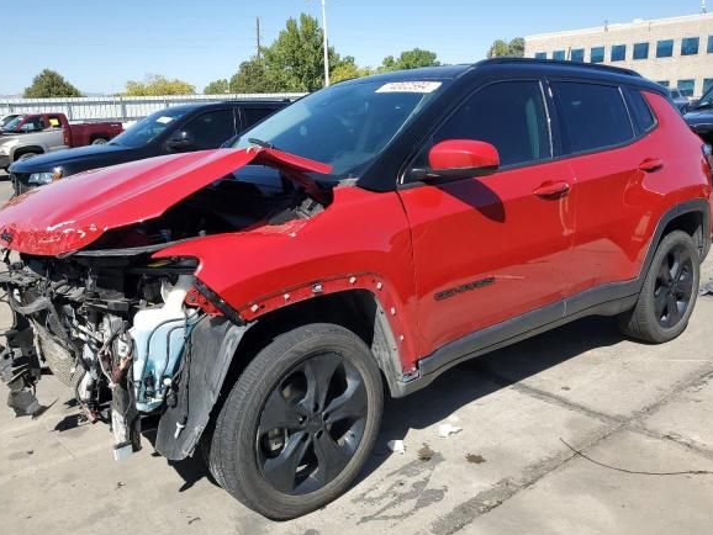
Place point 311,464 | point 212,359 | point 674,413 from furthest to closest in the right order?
point 674,413 > point 311,464 > point 212,359

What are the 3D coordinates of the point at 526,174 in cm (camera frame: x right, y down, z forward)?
(88, -48, 348)

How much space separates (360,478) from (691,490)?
1.48 m

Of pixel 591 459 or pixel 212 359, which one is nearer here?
pixel 212 359

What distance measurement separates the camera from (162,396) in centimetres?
254

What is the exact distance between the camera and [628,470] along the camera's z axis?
10.4ft

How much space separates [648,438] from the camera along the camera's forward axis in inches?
136

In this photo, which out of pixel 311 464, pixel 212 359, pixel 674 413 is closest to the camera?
pixel 212 359

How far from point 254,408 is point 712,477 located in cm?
214

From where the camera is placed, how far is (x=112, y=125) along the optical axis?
2142cm

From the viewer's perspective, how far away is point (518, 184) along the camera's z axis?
3420mm

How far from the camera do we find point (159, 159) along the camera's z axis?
10.4 ft

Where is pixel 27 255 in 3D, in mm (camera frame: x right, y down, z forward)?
(-1542, -55, 3095)

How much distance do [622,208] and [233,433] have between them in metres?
2.72

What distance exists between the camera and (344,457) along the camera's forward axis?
2.93 metres

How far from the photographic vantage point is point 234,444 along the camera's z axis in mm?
2526

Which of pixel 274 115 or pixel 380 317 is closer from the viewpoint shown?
pixel 380 317

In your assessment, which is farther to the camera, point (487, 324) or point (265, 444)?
point (487, 324)

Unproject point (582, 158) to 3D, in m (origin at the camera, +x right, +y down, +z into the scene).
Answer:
(1.28, -0.62, 3.81)

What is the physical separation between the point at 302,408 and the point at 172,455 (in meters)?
0.55

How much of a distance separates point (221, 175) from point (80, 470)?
173 cm

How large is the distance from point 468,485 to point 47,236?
2110 millimetres

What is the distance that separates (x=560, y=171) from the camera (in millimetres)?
3646
